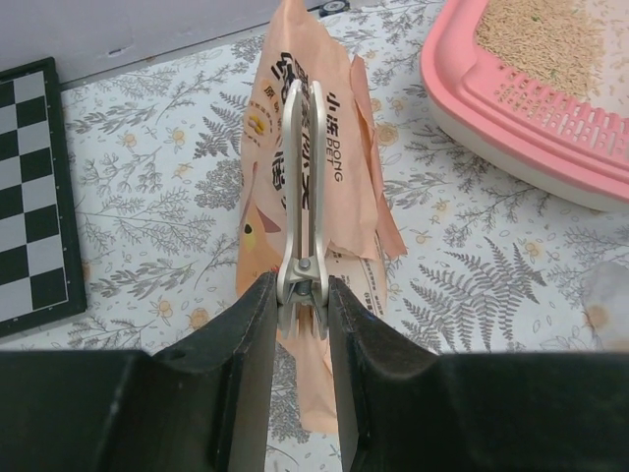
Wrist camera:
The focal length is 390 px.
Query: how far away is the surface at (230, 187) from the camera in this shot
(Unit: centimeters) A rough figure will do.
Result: About 42 cm
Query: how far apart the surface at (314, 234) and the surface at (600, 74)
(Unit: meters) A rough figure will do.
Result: About 0.46 m
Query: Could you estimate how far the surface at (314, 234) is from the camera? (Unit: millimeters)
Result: About 145 mm
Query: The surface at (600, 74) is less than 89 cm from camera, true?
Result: Yes
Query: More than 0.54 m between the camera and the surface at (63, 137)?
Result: No
